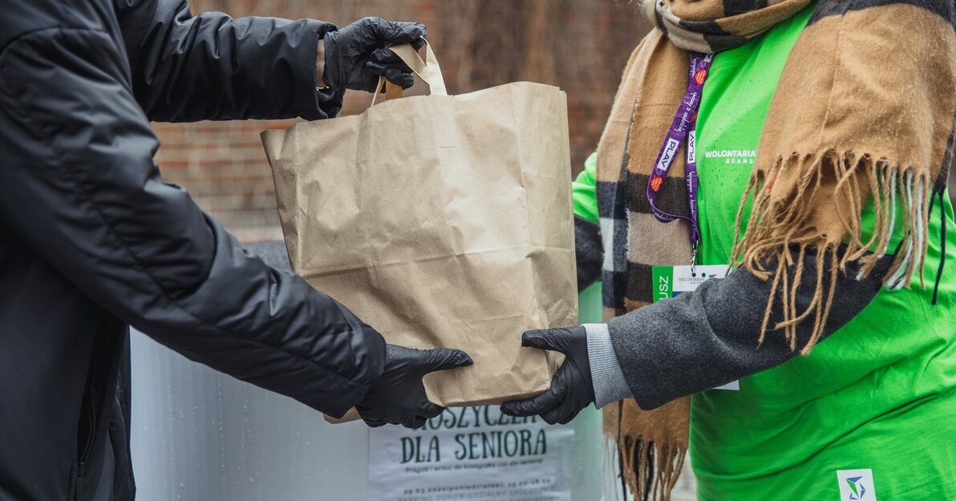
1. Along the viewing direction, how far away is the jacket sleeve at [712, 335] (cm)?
About 160.4 cm
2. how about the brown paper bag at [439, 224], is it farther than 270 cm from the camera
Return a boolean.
False
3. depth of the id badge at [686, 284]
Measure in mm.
About 1751 mm
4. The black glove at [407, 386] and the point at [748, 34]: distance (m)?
About 0.558 m
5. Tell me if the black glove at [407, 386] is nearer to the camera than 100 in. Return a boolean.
True
